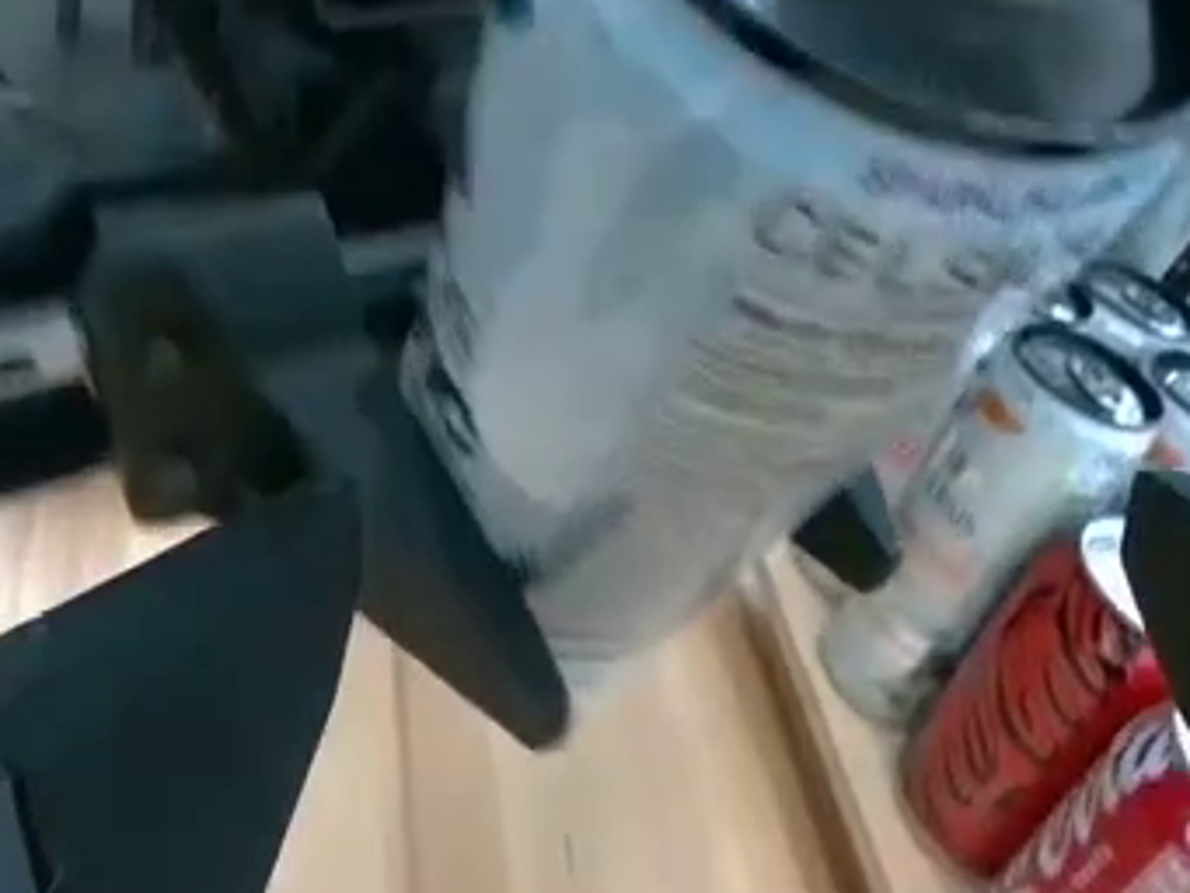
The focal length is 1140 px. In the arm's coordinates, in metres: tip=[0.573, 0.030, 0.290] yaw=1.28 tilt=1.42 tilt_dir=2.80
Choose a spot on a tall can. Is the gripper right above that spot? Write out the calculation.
Tall can: at (1045, 437)
Going straight down, the gripper lands at: (772, 530)
Offset right in the image ≈ 0.149 m
Offset up in the image ≈ 0.211 m
Image right, in the arm's axes = (cos(yaw), sin(yaw)) = (cos(1.28), sin(1.28)) = (0.287, 0.958)
Image up, in the arm's axes = (-sin(yaw), cos(yaw)) = (-0.958, 0.287)
Move = offset right × image right + offset up × image up = 0.149 × (0.287, 0.958) + 0.211 × (-0.958, 0.287) = (-0.159, 0.203) m
Goal = tip + move = (0.573, 0.030) + (-0.159, 0.203) = (0.414, 0.233) m
Distance to move = √((-0.159)² + 0.203²) = 0.258 m
Lined up (within 0.02 m)? 0.258 ≥ 0.02, so no
